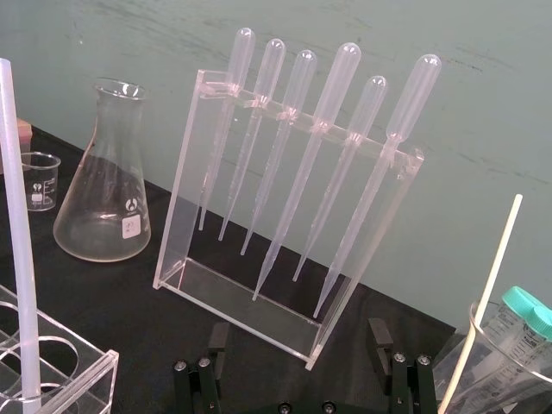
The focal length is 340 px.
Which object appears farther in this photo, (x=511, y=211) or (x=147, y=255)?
(x=147, y=255)

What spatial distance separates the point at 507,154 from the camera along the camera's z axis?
0.54 meters

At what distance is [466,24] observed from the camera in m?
0.50

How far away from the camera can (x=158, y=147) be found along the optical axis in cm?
77.5

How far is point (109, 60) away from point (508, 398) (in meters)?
0.87

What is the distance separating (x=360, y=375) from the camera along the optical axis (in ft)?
0.95

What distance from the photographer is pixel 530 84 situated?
1.647ft

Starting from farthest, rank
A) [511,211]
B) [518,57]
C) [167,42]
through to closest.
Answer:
[167,42] → [518,57] → [511,211]

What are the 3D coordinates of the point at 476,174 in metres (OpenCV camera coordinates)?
(0.331, -0.064, 0.567)

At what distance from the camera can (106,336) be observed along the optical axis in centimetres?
24.8

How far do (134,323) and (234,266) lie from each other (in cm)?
12.5

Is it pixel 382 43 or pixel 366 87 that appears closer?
pixel 366 87

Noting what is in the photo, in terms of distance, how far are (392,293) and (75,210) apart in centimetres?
59.3

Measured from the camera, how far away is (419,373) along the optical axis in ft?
0.47

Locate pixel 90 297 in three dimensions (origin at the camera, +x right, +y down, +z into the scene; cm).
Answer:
(-15.4, 6.9, 27.5)

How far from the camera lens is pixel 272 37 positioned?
1.993 feet

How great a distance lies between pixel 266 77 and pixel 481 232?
0.53 metres
